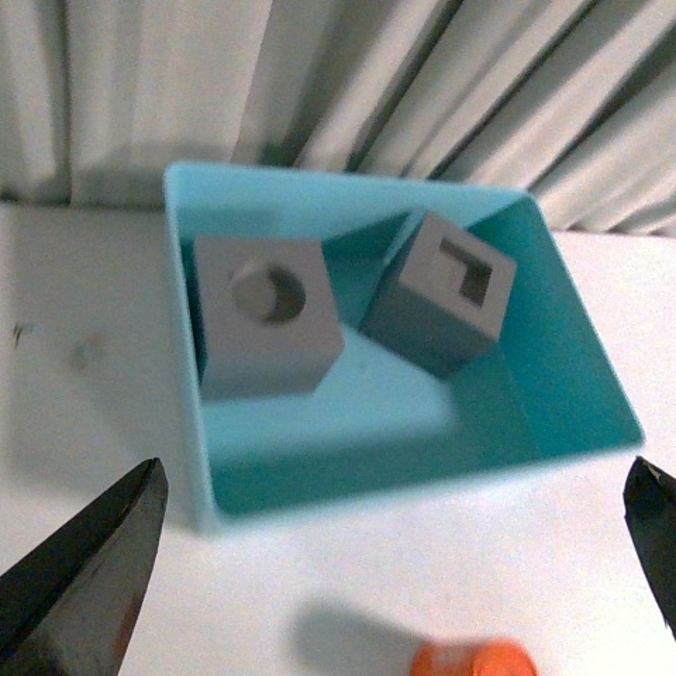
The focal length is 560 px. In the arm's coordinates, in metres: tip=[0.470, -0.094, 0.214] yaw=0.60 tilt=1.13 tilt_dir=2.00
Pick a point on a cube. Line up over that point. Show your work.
Cube: pixel (441, 296)
Where the gripper would land: (166, 632)
Error right in the image ≈ 0.149 m
Error up in the image ≈ 0.220 m
Image right, in the arm's axes = (cos(yaw), sin(yaw)) = (cos(0.60), sin(0.60)) = (0.825, 0.565)
Image up, in the arm's axes = (-sin(yaw), cos(yaw)) = (-0.565, 0.825)
Move = error right * image right + error up * image up = 0.149 * (0.825, 0.565) + 0.220 * (-0.565, 0.825) = (-0.001, 0.266) m
Target = tip + move = (0.470, -0.094) + (-0.001, 0.266) = (0.469, 0.172) m
Distance to move = sqrt((-0.001)^2 + 0.266^2) = 0.266 m
Lined up already (within 0.02 m)? 0.266 >= 0.02, so no
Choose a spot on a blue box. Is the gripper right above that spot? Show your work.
Blue box: pixel (479, 409)
Where the gripper would land: (166, 632)
Error right in the image ≈ 0.233 m
Error up in the image ≈ 0.182 m
Image right, in the arm's axes = (cos(yaw), sin(yaw)) = (cos(0.60), sin(0.60)) = (0.825, 0.565)
Image up, in the arm's axes = (-sin(yaw), cos(yaw)) = (-0.565, 0.825)
Move = error right * image right + error up * image up = 0.233 * (0.825, 0.565) + 0.182 * (-0.565, 0.825) = (0.089, 0.282) m
Target = tip + move = (0.470, -0.094) + (0.089, 0.282) = (0.559, 0.188) m
Distance to move = sqrt(0.089^2 + 0.282^2) = 0.296 m
Lined up (within 0.02 m)? 0.296 >= 0.02, so no
